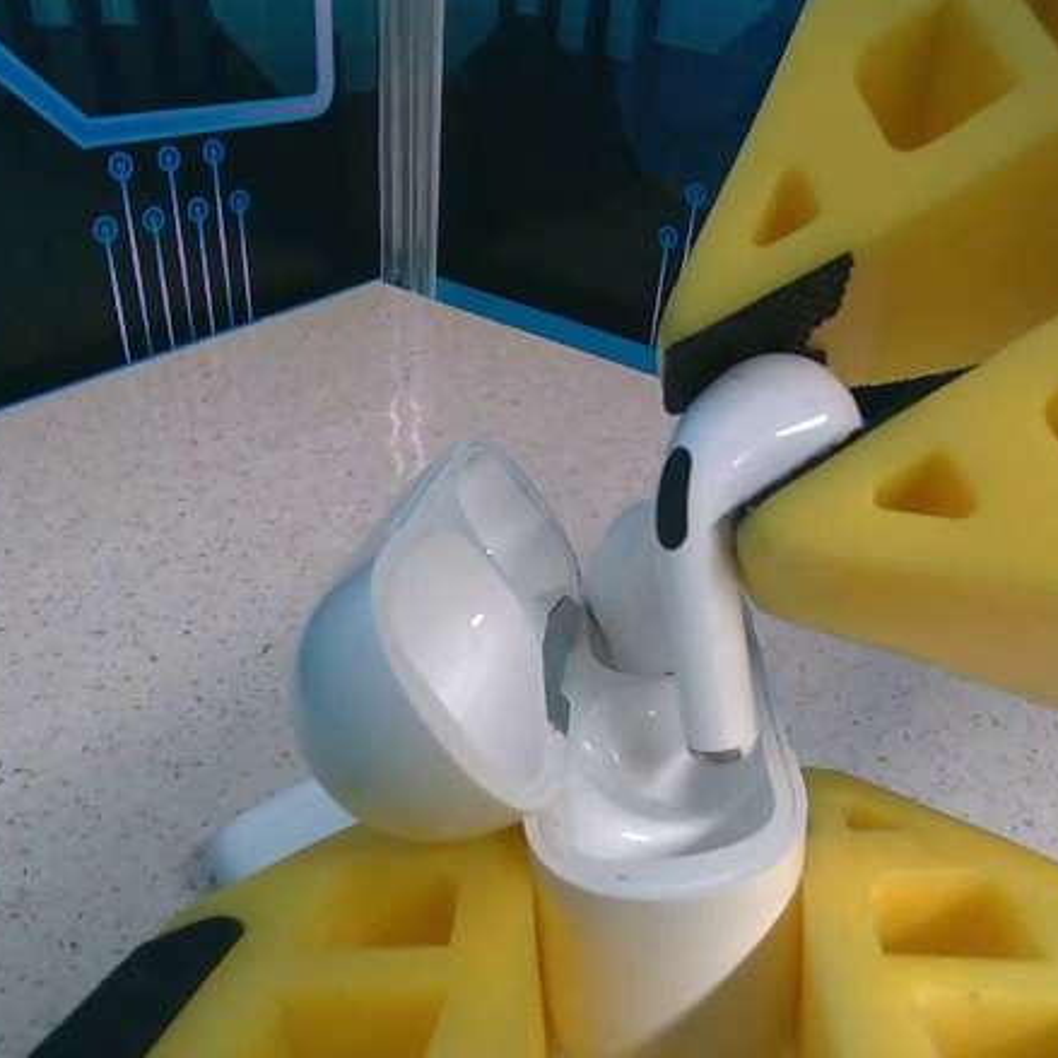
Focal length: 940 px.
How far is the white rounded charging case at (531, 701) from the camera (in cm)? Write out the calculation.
Actual span: about 4.6 cm
Endpoints: (377, 532), (794, 990)
Apparent span = sqrt((794 - 377)^2 + (990 - 532)^2) = 619 px
Distance = focal length * actual span / apparent span = 940 * 4.6 / 619 = 7.0 cm
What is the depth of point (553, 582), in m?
0.09
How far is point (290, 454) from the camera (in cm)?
57.4
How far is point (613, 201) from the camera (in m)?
0.77
